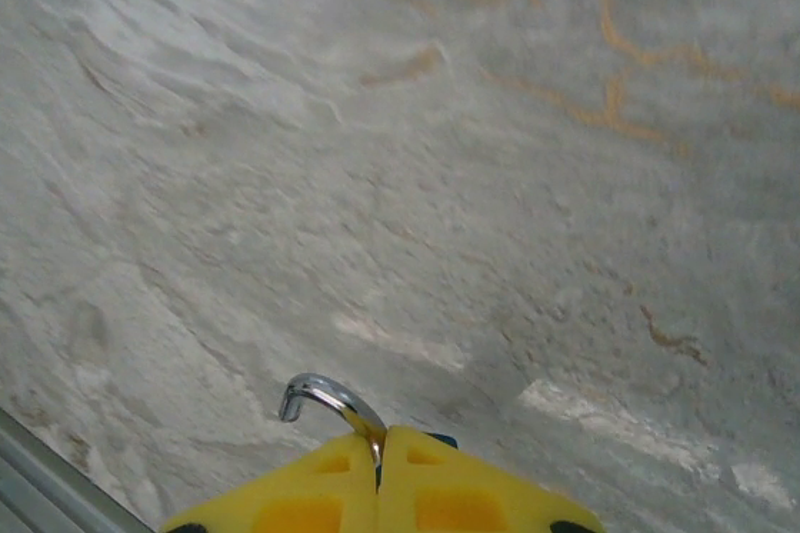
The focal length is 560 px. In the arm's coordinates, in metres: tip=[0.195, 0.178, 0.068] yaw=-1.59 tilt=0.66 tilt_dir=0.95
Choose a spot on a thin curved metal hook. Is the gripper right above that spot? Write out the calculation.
Thin curved metal hook: at (329, 397)
Going straight down, the gripper lands at: (497, 372)
Gap right in the picture ~ -0.009 m
Gap up in the picture ~ 0.010 m, after correcting for the viewing angle (in raw pixels, the point is below the landing spot)
Picture right, in the arm's axes = (cos(yaw), sin(yaw)) = (cos(-1.59), sin(-1.59)) = (-0.019, -1.000)
Picture up, in the arm's axes = (-sin(yaw), cos(yaw)) = (1.000, -0.019)
Move = gap right * picture right + gap up * picture up = -0.009 * (-0.019, -1.000) + 0.010 * (1.000, -0.019) = (0.010, 0.009) m
New position = tip + move = (0.195, 0.178) + (0.010, 0.009) = (0.205, 0.187) m
Length of the move = sqrt(0.010**2 + 0.009**2) = 0.013 m
Lined up (within 0.02 m)? 0.013 < 0.02, so yes
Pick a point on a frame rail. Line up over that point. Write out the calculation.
Frame rail: at (13, 480)
Going straight down, the gripper lands at: (497, 372)
Gap right in the picture ~ -0.273 m
Gap up in the picture ~ -0.108 m
Picture right, in the arm's axes = (cos(yaw), sin(yaw)) = (cos(-1.59), sin(-1.59)) = (-0.019, -1.000)
Picture up, in the arm's axes = (-sin(yaw), cos(yaw)) = (1.000, -0.019)
Move = gap right * picture right + gap up * picture up = -0.273 * (-0.019, -1.000) + (-0.108) * (1.000, -0.019) = (-0.103, 0.275) m
New position = tip + move = (0.195, 0.178) + (-0.103, 0.275) = (0.092, 0.453) m
Length of the move = sqrt((-0.103)**2 + 0.275**2) = 0.294 m
Lined up before moving (within 0.02 m)? 0.294 >= 0.02, so no
